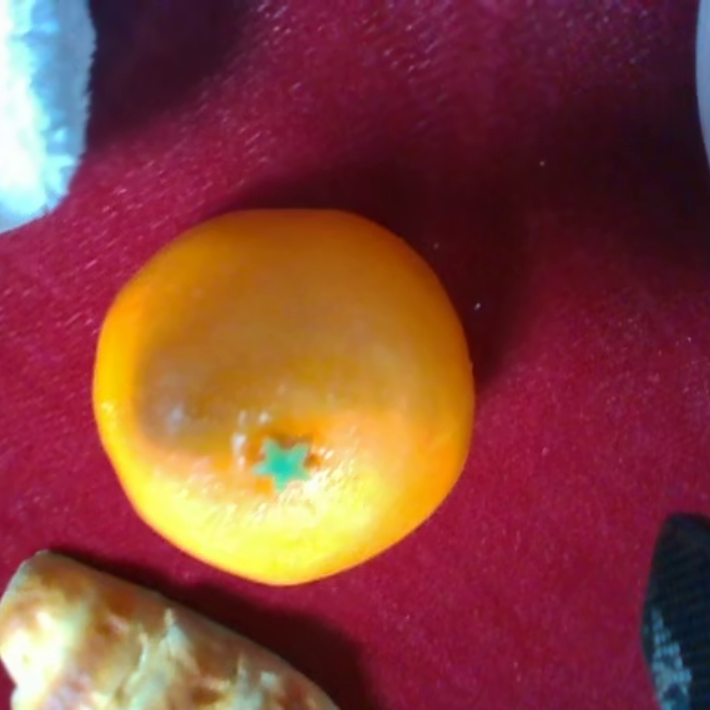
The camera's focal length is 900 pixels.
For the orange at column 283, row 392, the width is 0.072 m.
